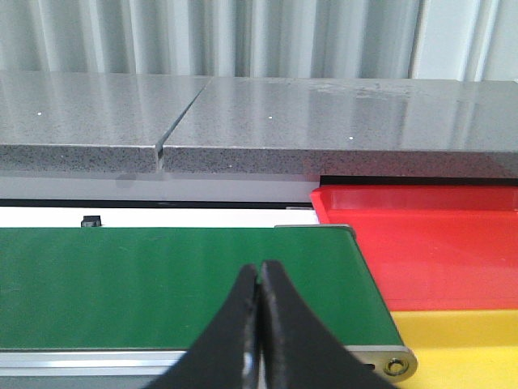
Would turning the camera right swing it away from or toward the red tray located at <439, 245>? Answer: toward
Which half of the frame is the worse place to drop a tool that must not touch the part of the yellow tray located at <464, 348>, right or left? Answer: right
